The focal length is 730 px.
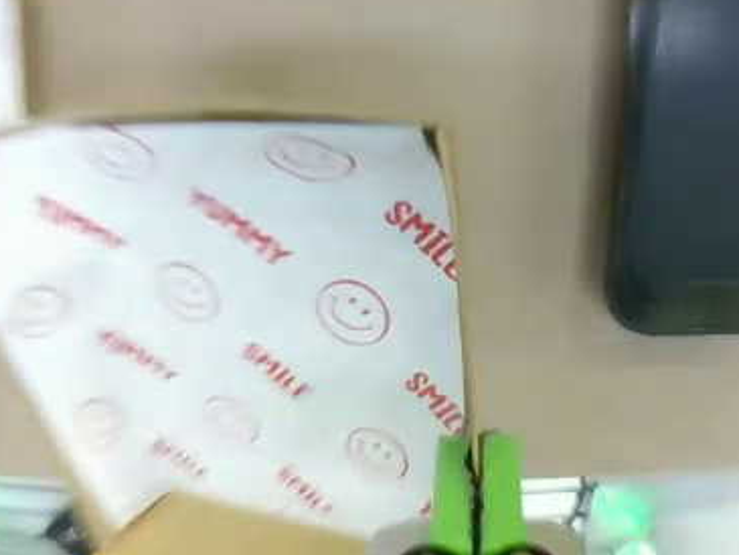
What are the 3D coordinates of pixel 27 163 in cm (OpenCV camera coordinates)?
(-7.5, -2.4, 14.7)

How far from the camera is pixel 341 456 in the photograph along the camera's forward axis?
17.2cm

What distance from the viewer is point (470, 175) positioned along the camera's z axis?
0.344 meters

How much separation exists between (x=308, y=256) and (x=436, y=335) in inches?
1.19

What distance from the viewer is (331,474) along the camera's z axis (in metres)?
0.175

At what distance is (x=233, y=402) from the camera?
0.170m

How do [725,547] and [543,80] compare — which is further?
[725,547]

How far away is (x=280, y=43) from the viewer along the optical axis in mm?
322

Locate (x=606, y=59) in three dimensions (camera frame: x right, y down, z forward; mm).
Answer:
(109, -102, 320)

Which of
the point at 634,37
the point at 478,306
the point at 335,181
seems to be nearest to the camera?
the point at 335,181

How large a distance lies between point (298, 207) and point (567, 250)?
0.244 meters

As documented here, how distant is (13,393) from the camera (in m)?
0.396

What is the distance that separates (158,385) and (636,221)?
0.256 metres

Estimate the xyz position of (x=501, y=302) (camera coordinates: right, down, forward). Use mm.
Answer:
(67, 13, 368)

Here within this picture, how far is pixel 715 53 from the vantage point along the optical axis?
311 mm

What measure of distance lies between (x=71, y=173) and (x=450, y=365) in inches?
3.55

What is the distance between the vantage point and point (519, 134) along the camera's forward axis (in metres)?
0.336

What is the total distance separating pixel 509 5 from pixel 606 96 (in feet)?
0.209

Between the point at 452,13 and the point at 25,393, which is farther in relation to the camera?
the point at 25,393

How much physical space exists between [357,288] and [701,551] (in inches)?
21.89

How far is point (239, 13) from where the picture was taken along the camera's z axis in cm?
31.7

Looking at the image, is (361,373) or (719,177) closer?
(361,373)

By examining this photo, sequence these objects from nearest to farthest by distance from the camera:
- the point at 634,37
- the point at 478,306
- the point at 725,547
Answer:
the point at 634,37 < the point at 478,306 < the point at 725,547
